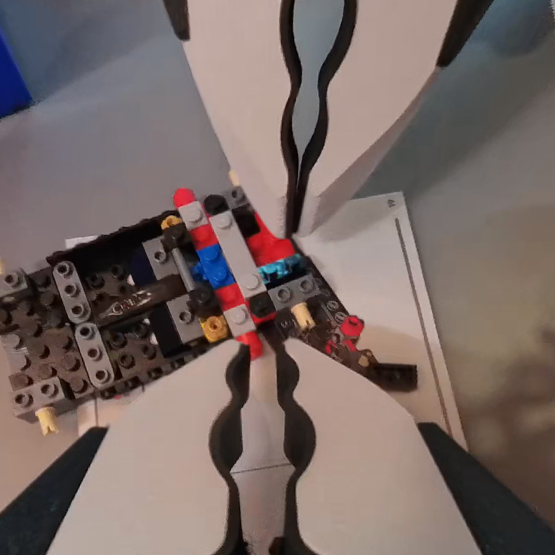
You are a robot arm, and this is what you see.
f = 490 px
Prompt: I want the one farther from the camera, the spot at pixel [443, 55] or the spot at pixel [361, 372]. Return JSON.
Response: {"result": "spot at pixel [361, 372]"}

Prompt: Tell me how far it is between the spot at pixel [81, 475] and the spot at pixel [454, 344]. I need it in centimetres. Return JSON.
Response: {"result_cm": 13.5}

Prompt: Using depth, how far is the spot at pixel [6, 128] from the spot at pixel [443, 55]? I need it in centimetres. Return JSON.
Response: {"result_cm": 17.1}

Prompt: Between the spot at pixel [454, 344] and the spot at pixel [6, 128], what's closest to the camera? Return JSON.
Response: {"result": "spot at pixel [454, 344]"}

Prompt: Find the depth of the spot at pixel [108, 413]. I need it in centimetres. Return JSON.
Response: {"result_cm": 15.9}

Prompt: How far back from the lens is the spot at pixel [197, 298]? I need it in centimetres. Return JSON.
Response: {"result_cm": 16.1}

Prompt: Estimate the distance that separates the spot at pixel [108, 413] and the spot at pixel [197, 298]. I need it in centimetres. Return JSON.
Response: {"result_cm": 5.0}

